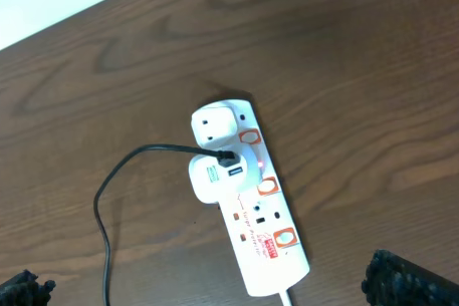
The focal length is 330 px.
the white plug seen at (x=214, y=180) forward separation from the jaw tips along the gripper's axis - 8.3 inches.
end effector lateral offset to the white plug seen at (x=214, y=180) - Right by 0.8 inches.
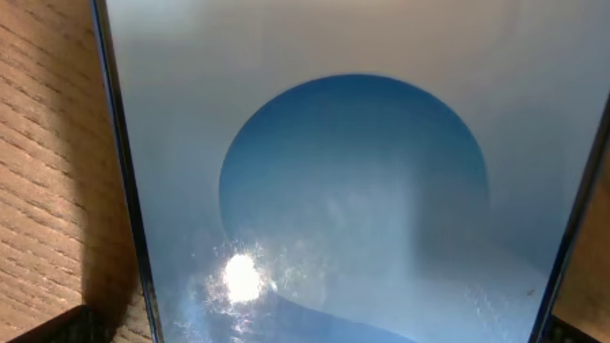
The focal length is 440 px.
end effector lateral offset to the phone seen at (x=364, y=203) - Right by 0.4 inches.
